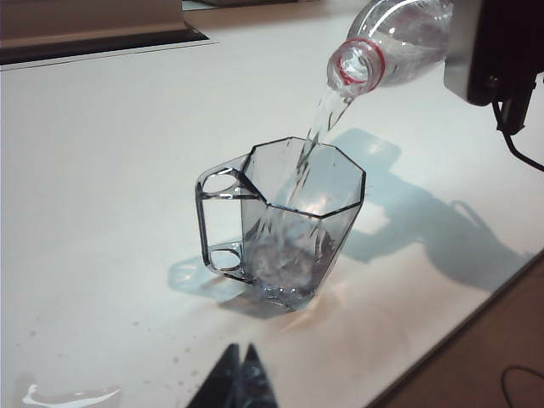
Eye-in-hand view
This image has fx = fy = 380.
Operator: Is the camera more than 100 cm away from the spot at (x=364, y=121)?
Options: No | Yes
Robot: No
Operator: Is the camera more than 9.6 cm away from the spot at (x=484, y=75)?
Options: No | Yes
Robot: Yes
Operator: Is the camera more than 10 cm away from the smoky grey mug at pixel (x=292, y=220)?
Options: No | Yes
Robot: Yes
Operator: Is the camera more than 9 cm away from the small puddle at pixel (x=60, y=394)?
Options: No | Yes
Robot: Yes
